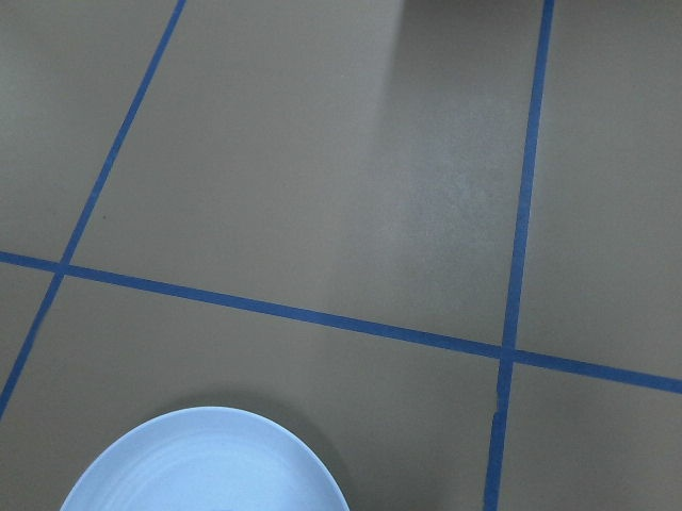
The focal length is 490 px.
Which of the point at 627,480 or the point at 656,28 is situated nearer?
the point at 627,480

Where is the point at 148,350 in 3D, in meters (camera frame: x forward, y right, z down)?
(0.420, -0.165, 0.083)

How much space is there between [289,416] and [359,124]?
27.2cm

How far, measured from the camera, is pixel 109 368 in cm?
41.9

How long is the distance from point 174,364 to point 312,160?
0.220 meters

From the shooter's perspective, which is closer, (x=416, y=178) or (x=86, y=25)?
(x=416, y=178)

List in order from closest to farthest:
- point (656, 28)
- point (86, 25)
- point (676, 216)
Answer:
point (676, 216) < point (656, 28) < point (86, 25)

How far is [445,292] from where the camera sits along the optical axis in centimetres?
40.5

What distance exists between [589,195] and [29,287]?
509mm

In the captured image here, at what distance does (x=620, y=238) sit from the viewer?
15.81 inches

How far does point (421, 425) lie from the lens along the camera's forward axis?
1.224 ft

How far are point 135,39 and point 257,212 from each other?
268 mm

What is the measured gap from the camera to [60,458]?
39.8 cm

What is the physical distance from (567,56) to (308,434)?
415 millimetres

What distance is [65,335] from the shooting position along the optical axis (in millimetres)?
434

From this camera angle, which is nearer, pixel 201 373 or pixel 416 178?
pixel 201 373

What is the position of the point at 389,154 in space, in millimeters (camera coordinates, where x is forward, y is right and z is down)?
(454, 45, -91)

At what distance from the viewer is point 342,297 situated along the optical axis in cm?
41.4

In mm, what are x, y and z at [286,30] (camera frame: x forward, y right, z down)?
(522, -59, -238)

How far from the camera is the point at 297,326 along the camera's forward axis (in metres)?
0.411

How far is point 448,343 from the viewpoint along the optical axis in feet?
1.282

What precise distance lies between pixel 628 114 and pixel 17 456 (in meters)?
0.600

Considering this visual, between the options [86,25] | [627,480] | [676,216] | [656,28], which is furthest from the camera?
[86,25]
